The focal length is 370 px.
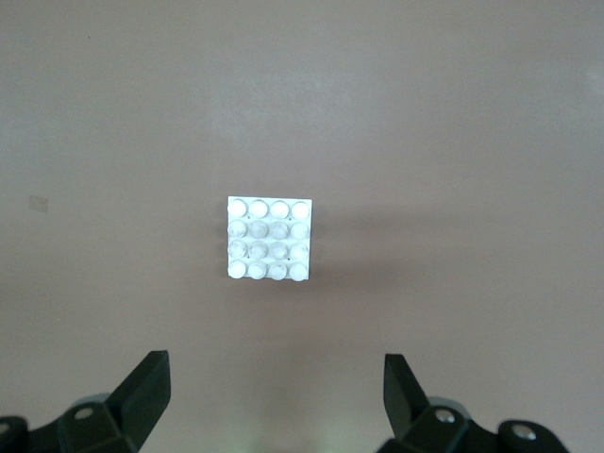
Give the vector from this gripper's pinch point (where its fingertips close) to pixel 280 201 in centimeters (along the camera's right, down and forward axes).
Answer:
(-2.5, -10.0, 38.6)

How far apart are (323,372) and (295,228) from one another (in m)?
0.256

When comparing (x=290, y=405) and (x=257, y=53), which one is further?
(x=290, y=405)

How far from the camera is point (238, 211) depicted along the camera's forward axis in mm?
541

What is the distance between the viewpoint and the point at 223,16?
1.656 ft

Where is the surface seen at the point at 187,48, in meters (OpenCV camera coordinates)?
(-0.166, -0.255, 0.514)

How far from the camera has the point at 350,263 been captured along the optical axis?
57.8cm

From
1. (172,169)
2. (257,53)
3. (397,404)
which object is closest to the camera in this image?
(397,404)

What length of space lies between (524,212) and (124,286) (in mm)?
642

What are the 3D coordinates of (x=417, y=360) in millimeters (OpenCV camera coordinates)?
(190, 221, 609)

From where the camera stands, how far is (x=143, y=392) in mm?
126

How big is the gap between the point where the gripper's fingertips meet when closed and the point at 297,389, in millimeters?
509

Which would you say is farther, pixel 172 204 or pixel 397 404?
pixel 172 204

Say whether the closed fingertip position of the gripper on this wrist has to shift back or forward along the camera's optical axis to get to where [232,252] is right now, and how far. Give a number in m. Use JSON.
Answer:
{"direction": "forward", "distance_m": 0.392}

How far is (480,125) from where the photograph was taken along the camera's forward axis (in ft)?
1.742

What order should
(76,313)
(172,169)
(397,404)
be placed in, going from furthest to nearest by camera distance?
(76,313), (172,169), (397,404)

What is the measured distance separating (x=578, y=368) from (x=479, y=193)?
1.159 ft

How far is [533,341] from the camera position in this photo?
600mm

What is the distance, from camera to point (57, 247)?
1.896 ft

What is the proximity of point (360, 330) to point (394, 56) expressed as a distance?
0.423 meters

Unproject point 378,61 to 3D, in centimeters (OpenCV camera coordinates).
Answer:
(10.6, -23.5, 51.5)

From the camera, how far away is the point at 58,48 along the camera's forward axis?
51.6 cm

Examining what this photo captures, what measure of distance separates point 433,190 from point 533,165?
152 millimetres

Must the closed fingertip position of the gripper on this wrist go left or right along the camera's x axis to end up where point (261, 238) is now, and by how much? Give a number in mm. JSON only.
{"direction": "left", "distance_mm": 54}

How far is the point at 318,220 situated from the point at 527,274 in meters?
0.344

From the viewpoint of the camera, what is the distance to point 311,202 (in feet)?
1.826
